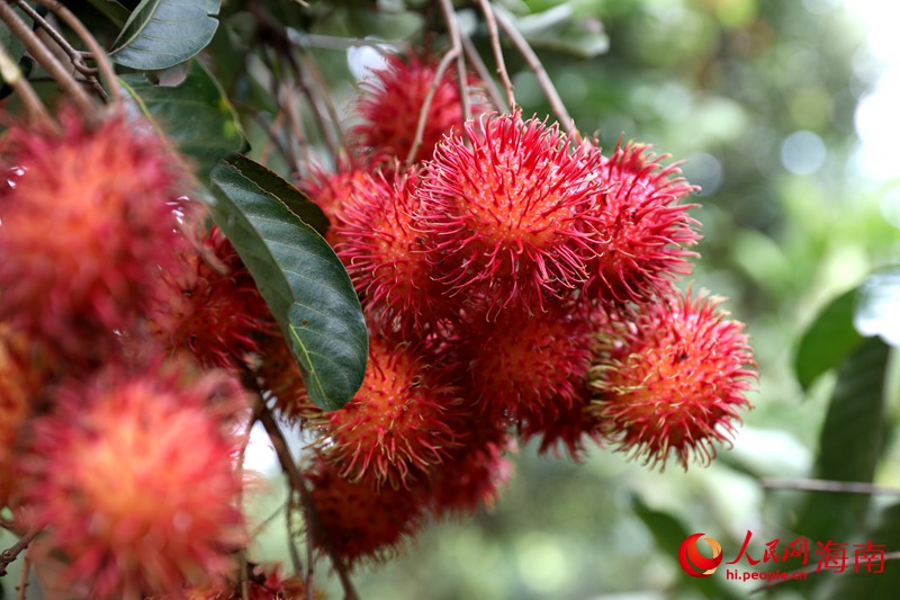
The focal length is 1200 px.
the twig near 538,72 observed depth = 42.3 centimeters
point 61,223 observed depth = 27.1 centimeters
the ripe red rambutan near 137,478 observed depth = 27.1 centimeters
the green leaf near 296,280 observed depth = 35.0 centimeters
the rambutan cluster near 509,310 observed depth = 38.3 centimeters
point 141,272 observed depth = 27.8 centimeters
